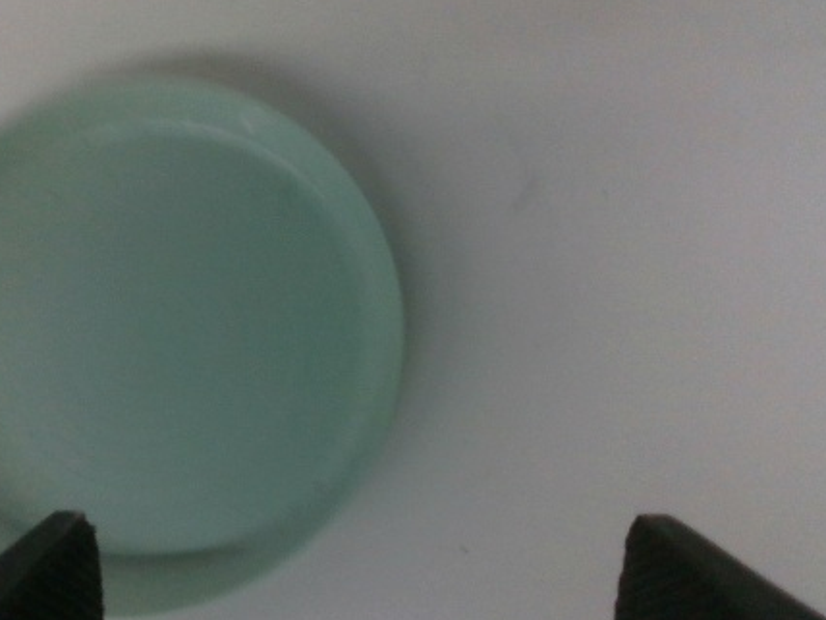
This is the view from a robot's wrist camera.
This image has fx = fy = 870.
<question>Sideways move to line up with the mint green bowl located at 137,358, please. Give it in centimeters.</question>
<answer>left by 6.7</answer>
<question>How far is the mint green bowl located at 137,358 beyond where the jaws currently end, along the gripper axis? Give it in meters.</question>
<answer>0.188</answer>
